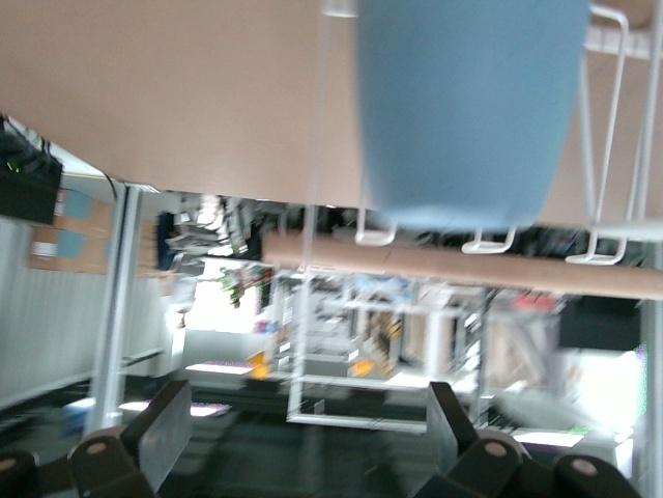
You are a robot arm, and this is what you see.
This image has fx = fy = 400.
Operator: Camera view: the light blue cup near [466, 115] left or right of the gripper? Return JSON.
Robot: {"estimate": "right"}
